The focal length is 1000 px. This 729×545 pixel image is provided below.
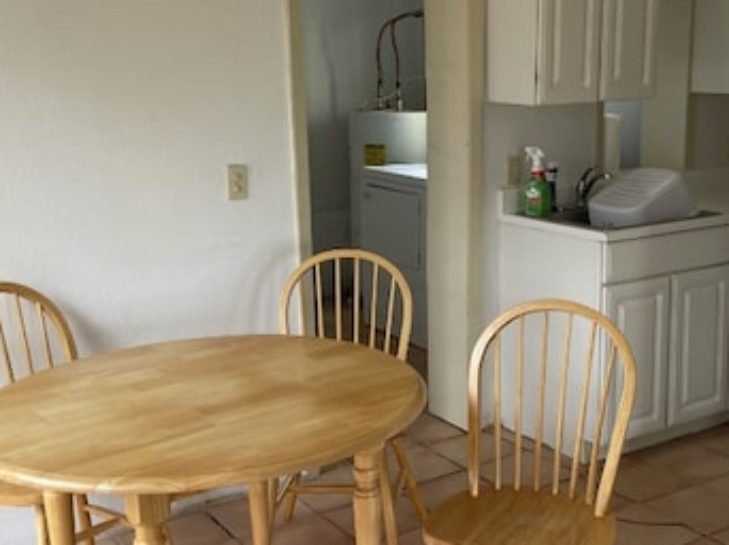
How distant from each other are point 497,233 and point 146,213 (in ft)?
4.51

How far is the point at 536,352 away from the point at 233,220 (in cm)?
123

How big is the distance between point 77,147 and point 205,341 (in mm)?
683

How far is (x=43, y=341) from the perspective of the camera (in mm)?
3000

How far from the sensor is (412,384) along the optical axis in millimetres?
2391

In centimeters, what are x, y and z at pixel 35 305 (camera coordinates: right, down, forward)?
(-93, 9, 297)

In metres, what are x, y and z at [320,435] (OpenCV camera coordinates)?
(-0.09, 0.33, 2.08)

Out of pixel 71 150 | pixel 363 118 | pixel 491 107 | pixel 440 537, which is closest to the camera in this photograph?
pixel 440 537

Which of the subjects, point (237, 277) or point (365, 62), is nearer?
point (237, 277)

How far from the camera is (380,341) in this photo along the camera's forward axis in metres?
4.68

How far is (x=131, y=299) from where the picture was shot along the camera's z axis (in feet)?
10.3

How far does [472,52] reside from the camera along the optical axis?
11.9ft

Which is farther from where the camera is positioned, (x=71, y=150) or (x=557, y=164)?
(x=557, y=164)

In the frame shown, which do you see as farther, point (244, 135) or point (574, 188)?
point (574, 188)

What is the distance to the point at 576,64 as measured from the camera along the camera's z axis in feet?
11.7

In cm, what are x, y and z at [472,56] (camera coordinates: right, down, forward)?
(39, -79, 362)

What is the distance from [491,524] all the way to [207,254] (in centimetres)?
142

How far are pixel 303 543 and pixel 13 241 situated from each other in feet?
4.00

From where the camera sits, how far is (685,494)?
330 centimetres

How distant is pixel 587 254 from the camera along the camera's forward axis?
3.44 meters

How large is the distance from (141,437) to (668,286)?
2.12m

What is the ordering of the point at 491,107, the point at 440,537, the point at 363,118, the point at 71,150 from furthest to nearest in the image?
the point at 363,118 > the point at 491,107 > the point at 71,150 > the point at 440,537

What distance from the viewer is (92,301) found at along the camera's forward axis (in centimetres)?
306
